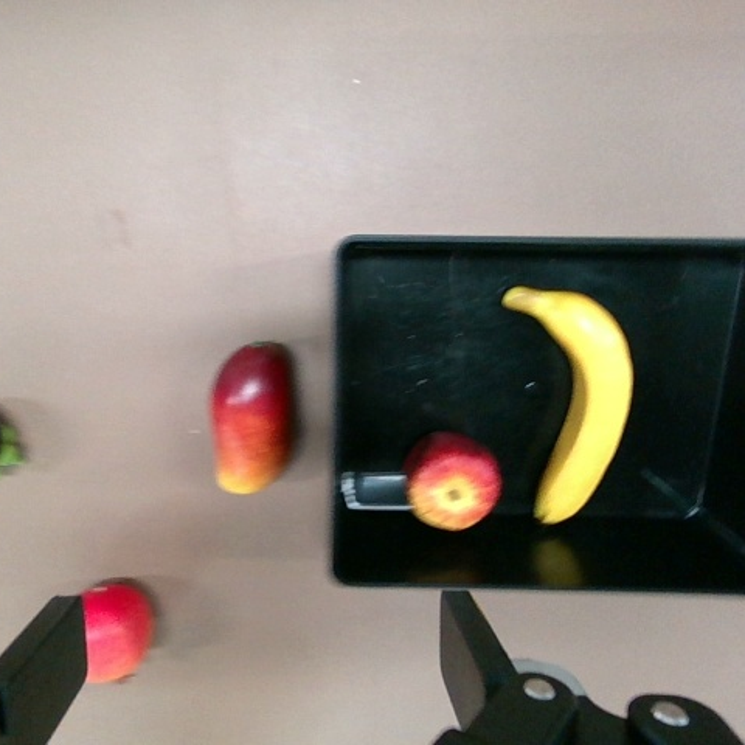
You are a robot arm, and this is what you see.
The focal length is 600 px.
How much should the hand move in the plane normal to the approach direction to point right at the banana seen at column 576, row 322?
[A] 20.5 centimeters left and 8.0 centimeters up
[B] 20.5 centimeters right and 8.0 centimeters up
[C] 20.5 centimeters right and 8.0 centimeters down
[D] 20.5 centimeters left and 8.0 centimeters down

B

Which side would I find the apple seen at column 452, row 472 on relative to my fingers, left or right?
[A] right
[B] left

A

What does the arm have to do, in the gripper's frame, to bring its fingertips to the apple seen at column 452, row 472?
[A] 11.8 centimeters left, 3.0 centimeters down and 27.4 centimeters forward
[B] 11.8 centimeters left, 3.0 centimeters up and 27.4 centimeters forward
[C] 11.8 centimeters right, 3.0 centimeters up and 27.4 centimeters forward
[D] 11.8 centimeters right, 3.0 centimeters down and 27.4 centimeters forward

D

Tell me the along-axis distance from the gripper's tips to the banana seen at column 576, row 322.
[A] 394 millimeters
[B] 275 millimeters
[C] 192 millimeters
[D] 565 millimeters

B

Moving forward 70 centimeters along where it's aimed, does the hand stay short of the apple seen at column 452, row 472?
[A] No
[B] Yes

A

